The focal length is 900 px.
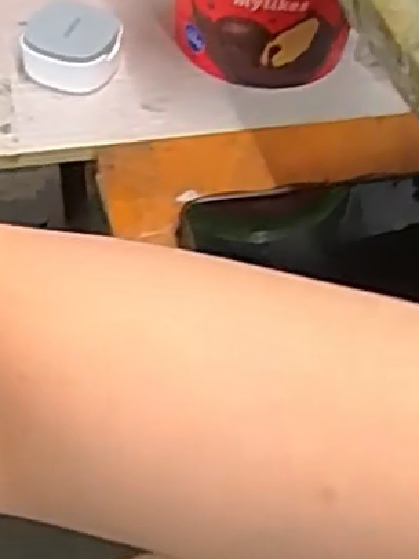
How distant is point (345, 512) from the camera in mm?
177

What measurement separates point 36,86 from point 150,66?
0.238ft

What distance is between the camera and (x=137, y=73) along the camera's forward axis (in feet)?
1.747

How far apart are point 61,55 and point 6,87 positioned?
0.125 ft

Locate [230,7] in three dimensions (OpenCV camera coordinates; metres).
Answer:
(0.012, -0.150, 0.484)

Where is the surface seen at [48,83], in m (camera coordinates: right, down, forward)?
(-0.093, -0.114, 0.512)

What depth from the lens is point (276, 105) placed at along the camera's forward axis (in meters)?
0.529

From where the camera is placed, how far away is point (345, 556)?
188mm

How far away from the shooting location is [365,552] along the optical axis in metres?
0.184

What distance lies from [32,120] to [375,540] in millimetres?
371

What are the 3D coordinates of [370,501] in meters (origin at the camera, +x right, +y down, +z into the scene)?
(0.030, 0.040, 0.175)

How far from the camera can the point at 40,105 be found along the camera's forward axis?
50.6 centimetres

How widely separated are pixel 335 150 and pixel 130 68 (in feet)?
0.439

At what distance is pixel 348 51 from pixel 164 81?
0.116m

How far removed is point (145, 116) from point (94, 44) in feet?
0.165

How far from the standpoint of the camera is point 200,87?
52.7 cm

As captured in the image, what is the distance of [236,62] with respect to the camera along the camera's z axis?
0.518 m

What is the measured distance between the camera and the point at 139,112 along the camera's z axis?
1.679 feet
